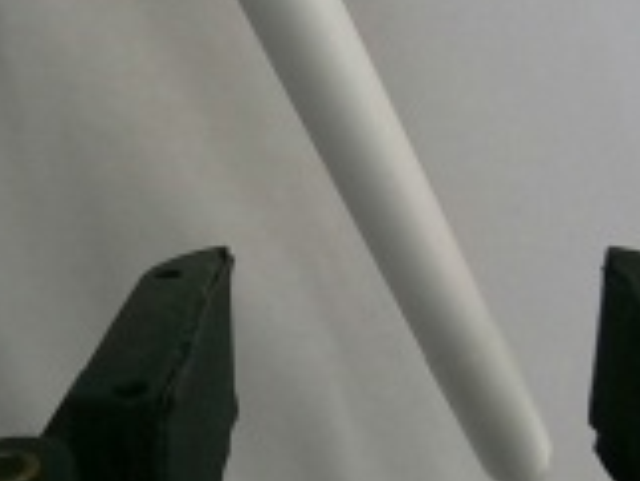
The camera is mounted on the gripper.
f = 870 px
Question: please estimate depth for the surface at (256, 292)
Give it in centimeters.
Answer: Roughly 16.3 centimeters from the viewpoint.

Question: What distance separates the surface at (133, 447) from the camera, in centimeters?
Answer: Somewhere near 6.8 centimeters.

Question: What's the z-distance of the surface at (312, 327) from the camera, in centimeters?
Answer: About 17.0 centimeters.

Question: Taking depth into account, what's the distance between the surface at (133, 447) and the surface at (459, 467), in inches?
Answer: About 5.3 inches apart.

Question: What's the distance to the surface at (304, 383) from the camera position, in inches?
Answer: That's 6.4 inches.

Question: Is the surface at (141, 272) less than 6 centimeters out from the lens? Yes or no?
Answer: no

